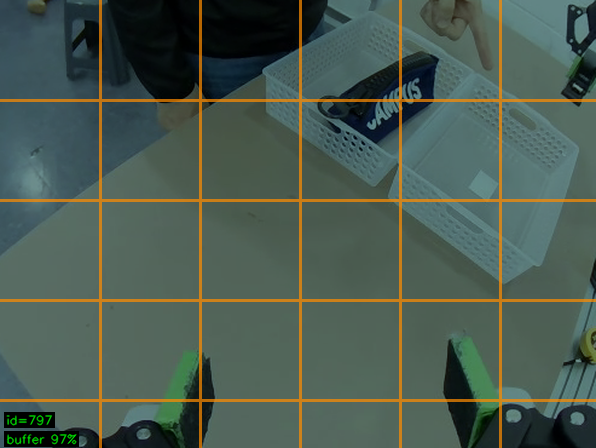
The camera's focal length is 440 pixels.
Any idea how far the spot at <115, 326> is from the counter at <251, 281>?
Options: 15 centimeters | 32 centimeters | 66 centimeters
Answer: 15 centimeters
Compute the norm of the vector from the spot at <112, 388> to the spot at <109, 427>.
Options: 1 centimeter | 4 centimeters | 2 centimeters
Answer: 4 centimeters
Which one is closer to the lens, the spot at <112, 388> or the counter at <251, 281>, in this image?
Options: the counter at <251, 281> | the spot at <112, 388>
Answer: the spot at <112, 388>
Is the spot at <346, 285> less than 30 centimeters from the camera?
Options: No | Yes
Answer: No
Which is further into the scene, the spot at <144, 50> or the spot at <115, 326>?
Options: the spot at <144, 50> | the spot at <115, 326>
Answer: the spot at <144, 50>
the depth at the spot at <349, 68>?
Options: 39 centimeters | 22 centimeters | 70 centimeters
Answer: 70 centimeters
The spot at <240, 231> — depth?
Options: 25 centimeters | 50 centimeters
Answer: 50 centimeters
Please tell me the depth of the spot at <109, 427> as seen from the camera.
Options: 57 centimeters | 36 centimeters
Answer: 36 centimeters
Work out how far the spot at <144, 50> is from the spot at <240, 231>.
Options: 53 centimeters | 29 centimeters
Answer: 29 centimeters
